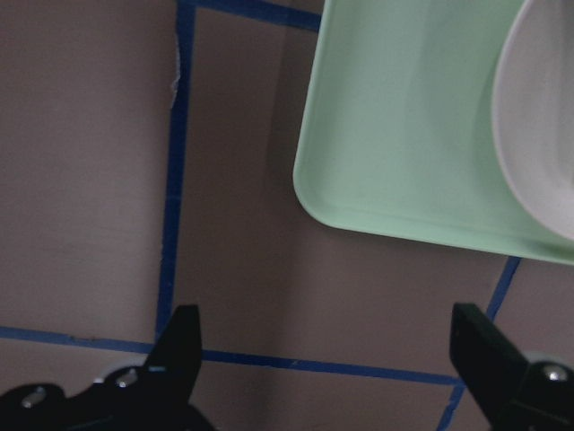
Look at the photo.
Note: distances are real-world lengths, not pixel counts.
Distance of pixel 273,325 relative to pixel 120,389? roughly 21.6 centimetres
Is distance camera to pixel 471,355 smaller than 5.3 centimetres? No
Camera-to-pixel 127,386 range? I'd say 9.5 centimetres.
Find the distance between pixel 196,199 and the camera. Looks like 26.5 centimetres.
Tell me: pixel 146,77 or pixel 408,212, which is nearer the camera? Should be pixel 146,77.
